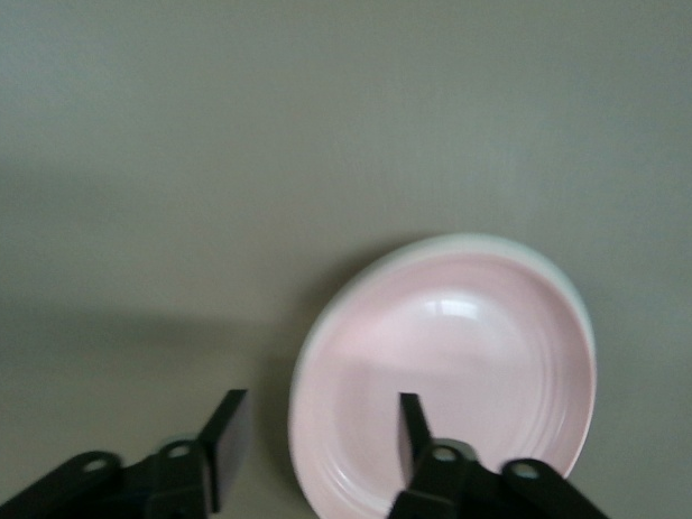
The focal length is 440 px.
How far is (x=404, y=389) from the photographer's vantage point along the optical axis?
9.97 inches

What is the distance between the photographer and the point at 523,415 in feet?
0.88

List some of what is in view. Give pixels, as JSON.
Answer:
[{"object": "beige plate", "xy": [516, 248]}]

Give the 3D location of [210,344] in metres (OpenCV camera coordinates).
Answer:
(-0.077, 0.048, 0.245)

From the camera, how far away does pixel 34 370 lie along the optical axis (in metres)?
0.23

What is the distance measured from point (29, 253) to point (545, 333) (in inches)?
11.20

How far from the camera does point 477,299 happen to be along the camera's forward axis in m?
0.25

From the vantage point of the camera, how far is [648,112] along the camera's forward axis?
0.890 ft

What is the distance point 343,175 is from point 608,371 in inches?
9.06

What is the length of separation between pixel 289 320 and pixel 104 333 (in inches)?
3.90

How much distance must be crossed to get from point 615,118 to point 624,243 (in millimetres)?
81

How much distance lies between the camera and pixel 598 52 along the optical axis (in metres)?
0.26

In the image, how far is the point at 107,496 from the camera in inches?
4.03

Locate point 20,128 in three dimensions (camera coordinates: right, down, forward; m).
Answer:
(-0.156, -0.063, 0.209)

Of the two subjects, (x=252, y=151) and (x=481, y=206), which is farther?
(x=481, y=206)

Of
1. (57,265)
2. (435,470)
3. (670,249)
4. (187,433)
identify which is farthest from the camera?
(670,249)

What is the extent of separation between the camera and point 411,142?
24.8 cm

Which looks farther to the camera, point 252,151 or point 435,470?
point 252,151
